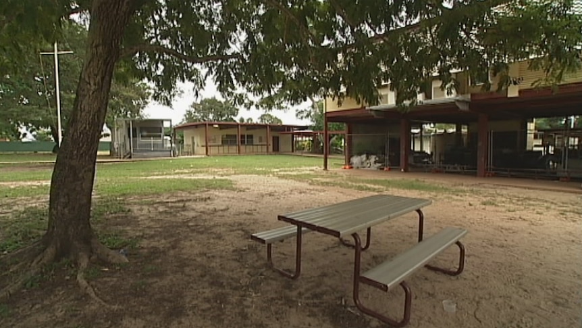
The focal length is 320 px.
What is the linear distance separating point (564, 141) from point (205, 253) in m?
13.7

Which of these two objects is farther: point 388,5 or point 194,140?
point 194,140

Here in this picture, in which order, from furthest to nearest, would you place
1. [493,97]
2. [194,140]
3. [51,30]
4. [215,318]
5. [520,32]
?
[194,140], [493,97], [51,30], [520,32], [215,318]

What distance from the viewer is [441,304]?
2.62 metres

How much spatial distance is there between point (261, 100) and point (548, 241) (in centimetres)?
551

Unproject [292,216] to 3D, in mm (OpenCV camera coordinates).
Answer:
(9, 475, 2895)

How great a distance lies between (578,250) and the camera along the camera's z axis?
3.94 m

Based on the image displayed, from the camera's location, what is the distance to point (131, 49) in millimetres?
3752

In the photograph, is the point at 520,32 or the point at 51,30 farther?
the point at 51,30

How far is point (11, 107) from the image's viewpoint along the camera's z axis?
1811cm

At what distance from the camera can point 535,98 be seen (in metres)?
9.86

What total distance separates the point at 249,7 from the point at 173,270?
3.92 meters

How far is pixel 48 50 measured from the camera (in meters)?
14.1

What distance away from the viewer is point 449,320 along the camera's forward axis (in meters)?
2.38

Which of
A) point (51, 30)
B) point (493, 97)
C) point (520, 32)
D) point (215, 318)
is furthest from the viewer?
point (493, 97)

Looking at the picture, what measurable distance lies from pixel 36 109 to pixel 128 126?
7.05 metres

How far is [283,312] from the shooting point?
8.13 ft

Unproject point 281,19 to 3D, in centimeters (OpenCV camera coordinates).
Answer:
(-13, -203, 450)

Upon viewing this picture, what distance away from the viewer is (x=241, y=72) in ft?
17.6

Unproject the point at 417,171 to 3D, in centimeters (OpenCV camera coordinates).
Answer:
(583, 34, 1478)

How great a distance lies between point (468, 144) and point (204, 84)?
16.4 meters

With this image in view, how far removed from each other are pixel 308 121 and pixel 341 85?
3357 centimetres

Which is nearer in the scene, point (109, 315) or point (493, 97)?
point (109, 315)
